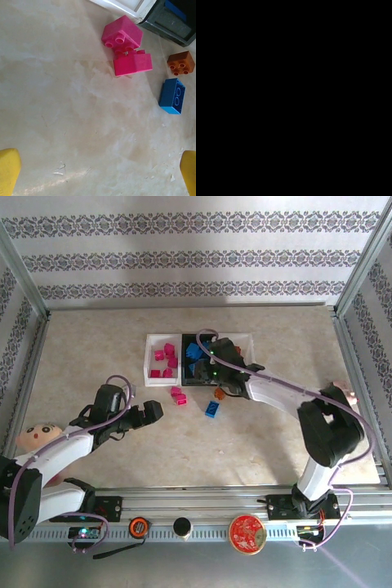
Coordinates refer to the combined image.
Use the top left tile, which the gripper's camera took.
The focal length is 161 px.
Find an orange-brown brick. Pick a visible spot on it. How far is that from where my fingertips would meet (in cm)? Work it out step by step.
Where the fingertips would meet: at (100, 157), depth ~ 9.4 cm
Orange-brown brick: at (181, 63), depth ~ 25.4 cm
Forward = object depth - fingertip depth = 25.4 - 9.4 = 16.0 cm
Right of the fingertips ~ 13.0 cm
Down from the fingertips ~ -9.2 cm
Total distance = sqrt(forward**2 + right**2 + down**2) = sqrt(16.0**2 + 13.0**2 + (-9.2)**2) = 22.6 cm
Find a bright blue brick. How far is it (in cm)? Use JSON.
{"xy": [172, 96], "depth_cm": 23.8}
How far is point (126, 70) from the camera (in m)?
0.180
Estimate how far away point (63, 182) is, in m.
0.148
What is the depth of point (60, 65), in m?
0.150
